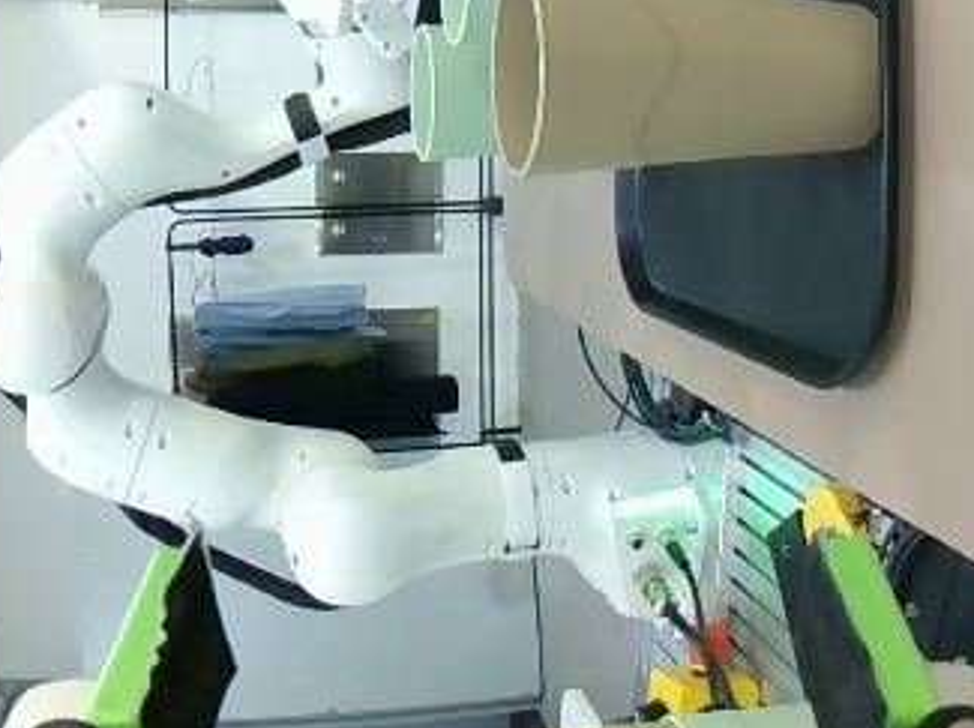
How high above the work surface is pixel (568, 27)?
5.9 in
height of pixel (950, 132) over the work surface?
0.0 in
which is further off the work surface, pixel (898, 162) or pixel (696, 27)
pixel (696, 27)
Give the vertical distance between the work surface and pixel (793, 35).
2.0 in
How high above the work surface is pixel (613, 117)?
5.2 in
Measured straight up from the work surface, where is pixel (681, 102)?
4.1 in
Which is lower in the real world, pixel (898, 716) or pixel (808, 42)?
pixel (808, 42)
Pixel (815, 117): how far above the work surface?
1.5 in
